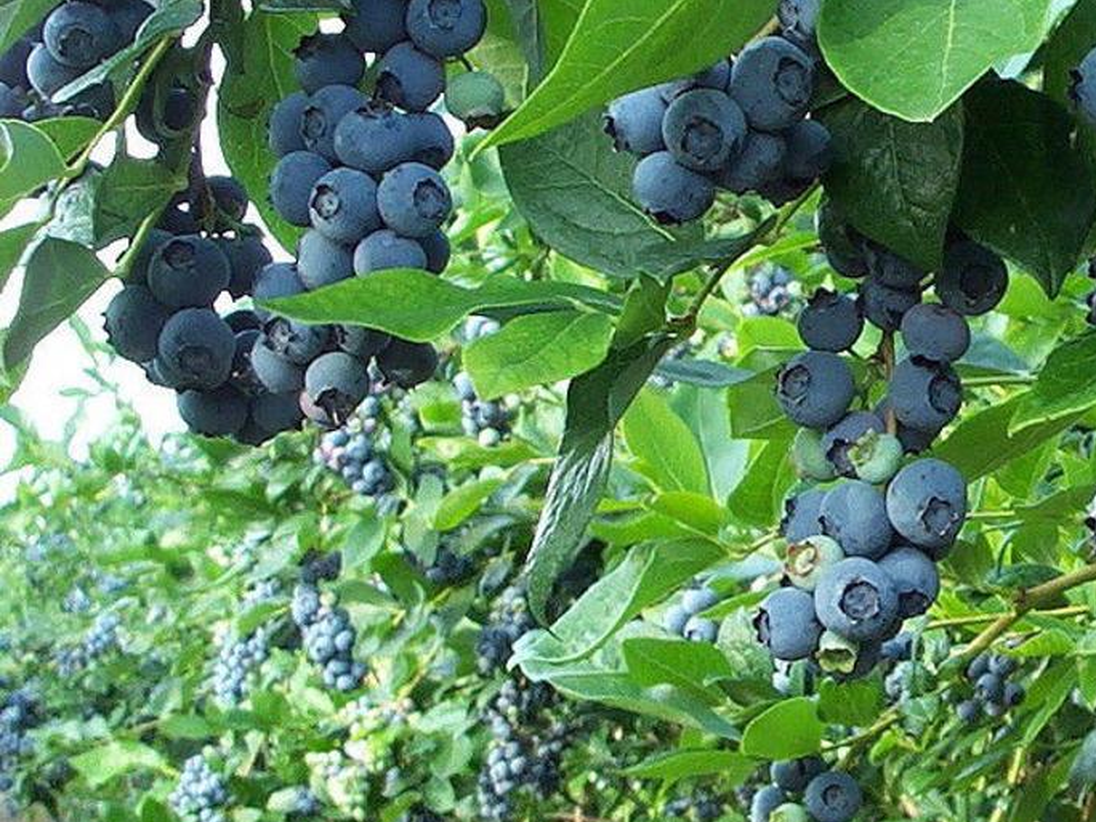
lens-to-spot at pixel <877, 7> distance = 529mm.
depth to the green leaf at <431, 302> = 569mm.
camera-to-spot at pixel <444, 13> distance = 611mm.
